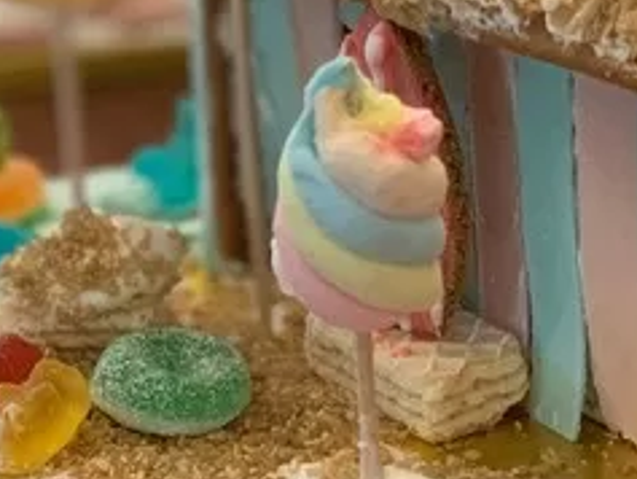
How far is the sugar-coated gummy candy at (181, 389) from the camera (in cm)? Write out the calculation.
Edges: (90, 382), (252, 382)
Physical span ≈ 2.6 cm
Apparent span = 252 - 90 = 162 px
Focal length ≈ 2290 px
Distance = focal length * physical span / apparent span = 2290 * 2.6 / 162 = 36.8 cm
